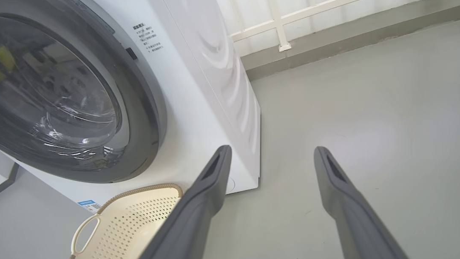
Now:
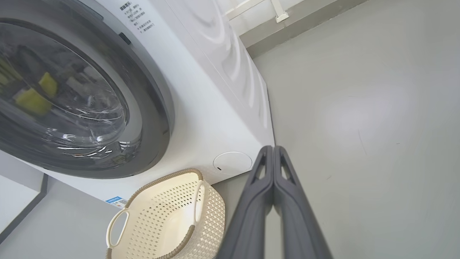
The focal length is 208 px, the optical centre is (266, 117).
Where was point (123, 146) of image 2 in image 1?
[106, 151]
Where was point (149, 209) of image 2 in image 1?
[121, 218]
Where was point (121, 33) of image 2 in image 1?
[128, 48]
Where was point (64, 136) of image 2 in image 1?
[50, 133]
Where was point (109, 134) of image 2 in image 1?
[97, 137]
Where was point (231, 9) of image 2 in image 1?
[238, 31]
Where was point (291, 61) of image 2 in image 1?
[287, 89]
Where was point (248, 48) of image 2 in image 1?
[248, 70]
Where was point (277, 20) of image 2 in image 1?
[280, 49]
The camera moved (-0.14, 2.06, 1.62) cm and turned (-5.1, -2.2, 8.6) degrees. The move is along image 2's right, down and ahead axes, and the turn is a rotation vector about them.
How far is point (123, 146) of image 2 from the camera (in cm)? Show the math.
Same point in image 1: (106, 151)
Lens distortion: small
Corrected for the turn = (106, 151) rotated by (5.1, 2.2, -8.6) degrees = (126, 153)
Shift in y = 153 - 146 = 7 px, too small to triangulate
Depth by eye ≈ 42.6 cm
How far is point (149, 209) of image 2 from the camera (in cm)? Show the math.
Same point in image 1: (121, 218)
Lens distortion: small
Corrected for the turn = (121, 218) rotated by (5.1, 2.2, -8.6) degrees = (152, 212)
Shift in x = 152 - 149 = 3 px, too small to triangulate
Depth by eye ≈ 58.1 cm
